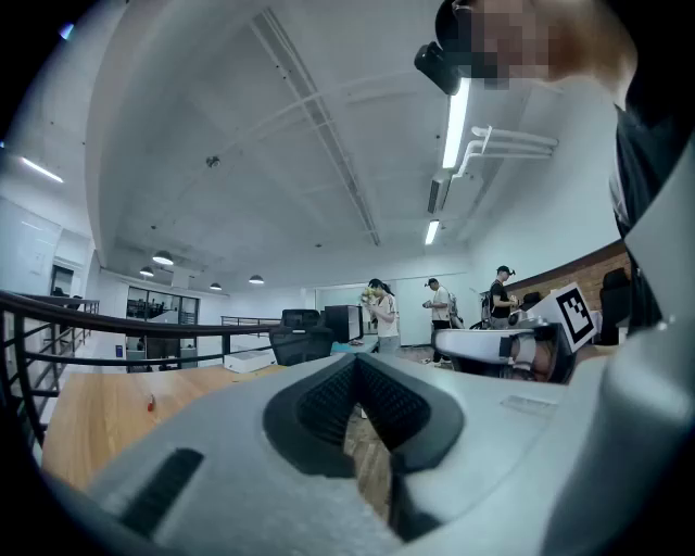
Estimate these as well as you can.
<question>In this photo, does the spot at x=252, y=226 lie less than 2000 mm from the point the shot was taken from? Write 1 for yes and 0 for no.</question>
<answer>0</answer>
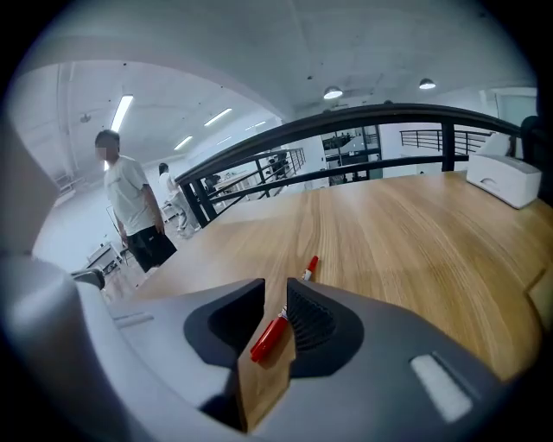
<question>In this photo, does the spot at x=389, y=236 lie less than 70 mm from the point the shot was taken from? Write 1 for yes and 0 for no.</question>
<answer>0</answer>
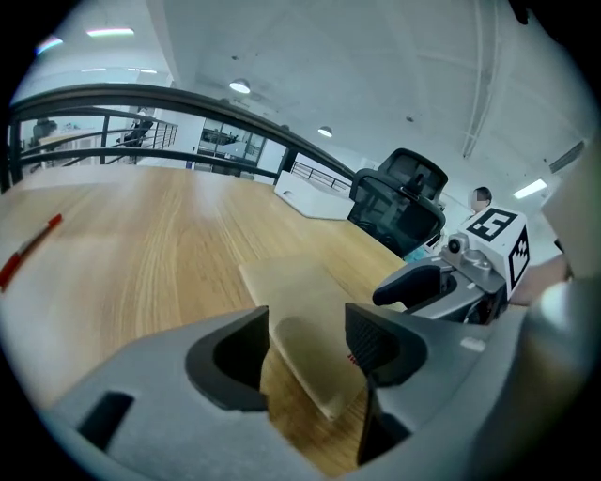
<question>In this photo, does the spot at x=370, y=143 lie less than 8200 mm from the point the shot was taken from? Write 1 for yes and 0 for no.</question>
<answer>1</answer>
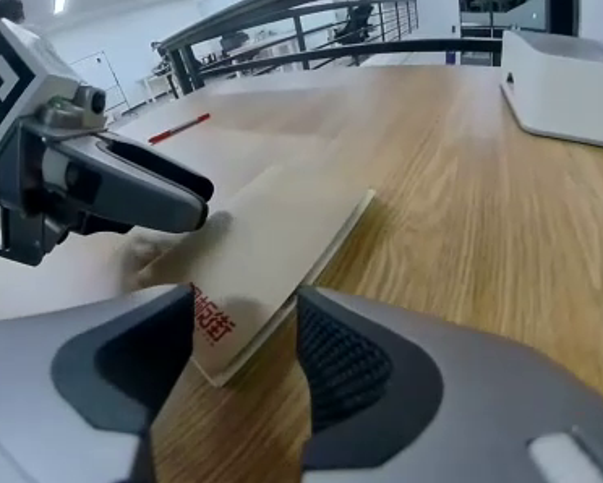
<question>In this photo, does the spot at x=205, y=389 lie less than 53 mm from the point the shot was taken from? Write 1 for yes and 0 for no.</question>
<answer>0</answer>
